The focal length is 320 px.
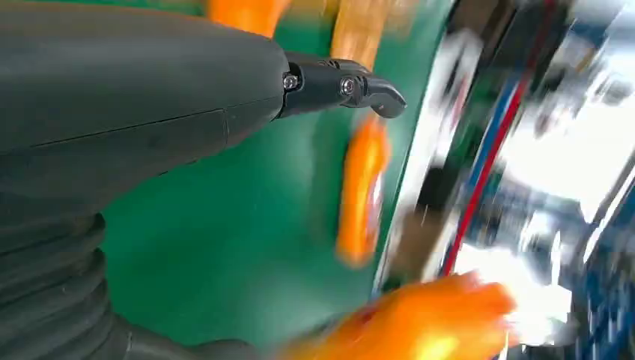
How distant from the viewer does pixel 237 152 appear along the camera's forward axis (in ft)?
1.128

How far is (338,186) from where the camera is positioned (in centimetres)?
56.3

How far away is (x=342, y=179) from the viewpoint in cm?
56.7

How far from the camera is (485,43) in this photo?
76.1 centimetres
